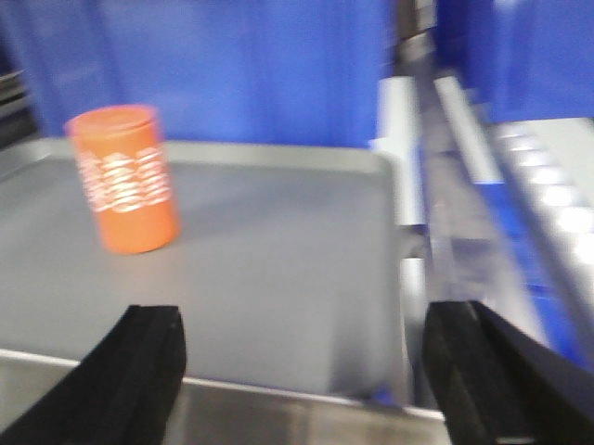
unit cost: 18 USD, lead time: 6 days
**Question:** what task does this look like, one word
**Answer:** Picking

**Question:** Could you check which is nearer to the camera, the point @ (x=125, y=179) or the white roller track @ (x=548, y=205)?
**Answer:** the point @ (x=125, y=179)

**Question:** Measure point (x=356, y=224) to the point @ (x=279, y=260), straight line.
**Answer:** 63 millimetres

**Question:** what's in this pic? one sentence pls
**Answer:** An orange cylindrical object sits on a grey tray-like surface beside pale rails, with blue panels behind and two dark gripper tips in the foreground.

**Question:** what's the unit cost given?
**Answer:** The unit cost is 18 USD.

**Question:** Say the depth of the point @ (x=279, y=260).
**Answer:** 275 millimetres

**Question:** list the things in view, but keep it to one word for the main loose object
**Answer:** Cylinder

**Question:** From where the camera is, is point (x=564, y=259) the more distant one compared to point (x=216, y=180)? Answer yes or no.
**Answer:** no

